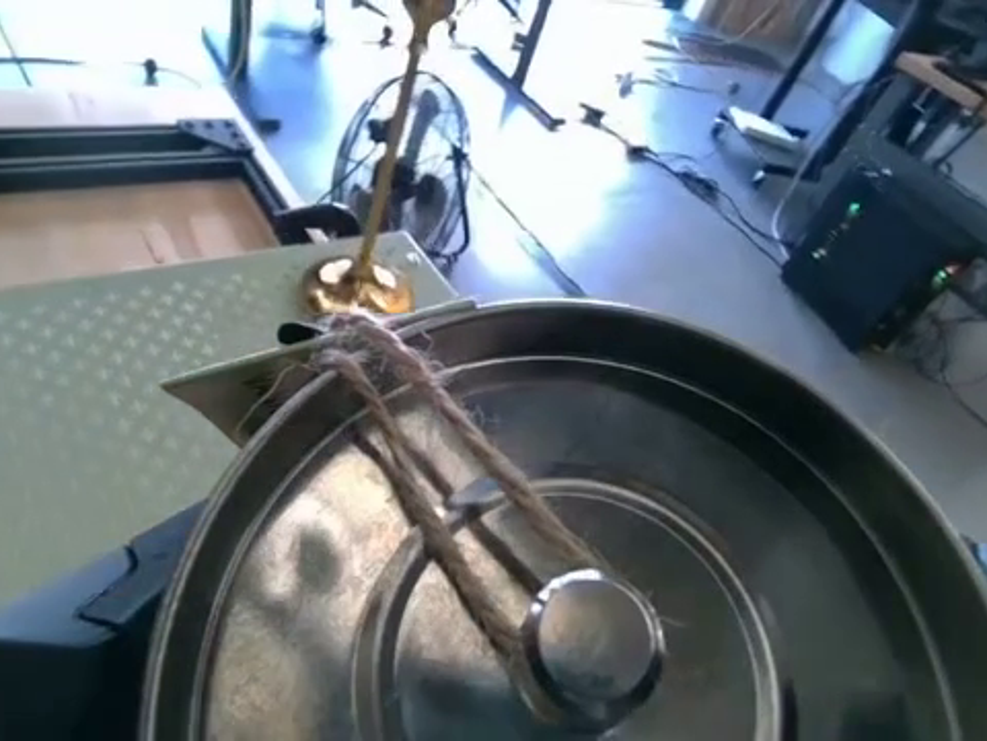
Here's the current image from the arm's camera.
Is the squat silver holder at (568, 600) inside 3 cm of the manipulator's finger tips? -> No.
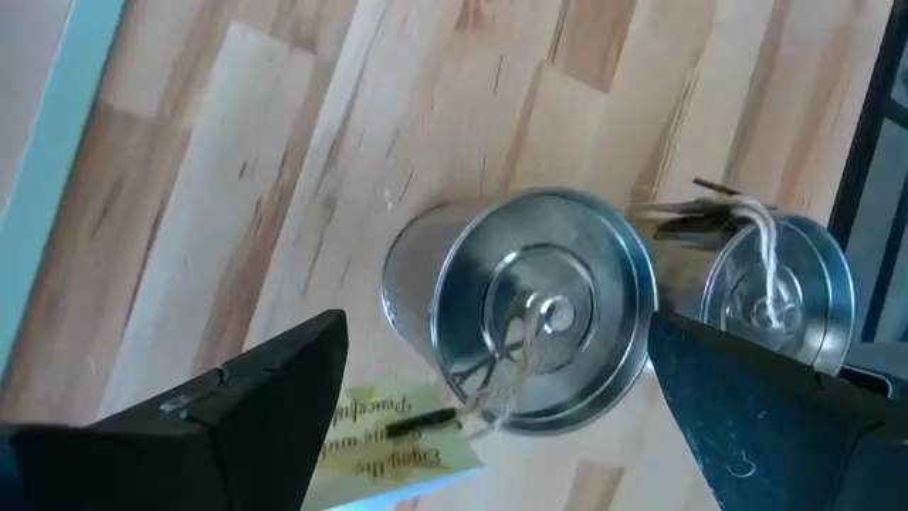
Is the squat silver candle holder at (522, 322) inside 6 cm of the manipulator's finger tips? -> Yes.
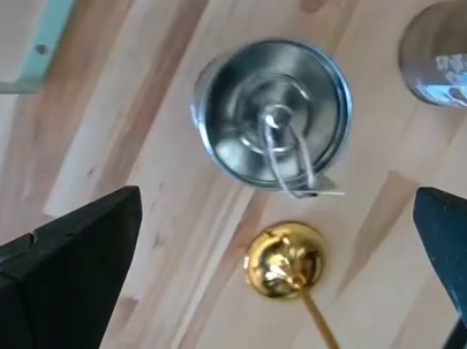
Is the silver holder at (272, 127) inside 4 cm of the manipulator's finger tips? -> No.
